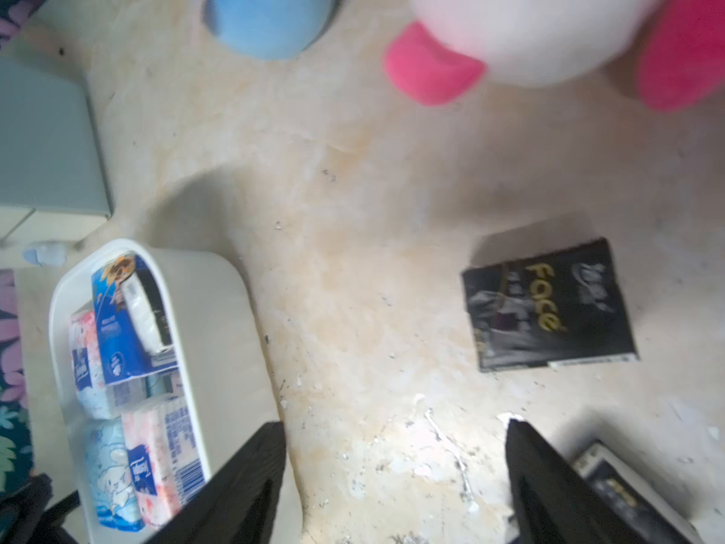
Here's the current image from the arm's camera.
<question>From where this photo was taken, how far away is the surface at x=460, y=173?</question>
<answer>Roughly 6.3 inches.</answer>
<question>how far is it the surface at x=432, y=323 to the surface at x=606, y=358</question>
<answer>Roughly 3.2 inches.</answer>
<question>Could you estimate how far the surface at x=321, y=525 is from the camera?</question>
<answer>Roughly 8.6 inches.</answer>
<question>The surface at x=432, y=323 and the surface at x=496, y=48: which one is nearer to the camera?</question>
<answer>The surface at x=496, y=48.</answer>
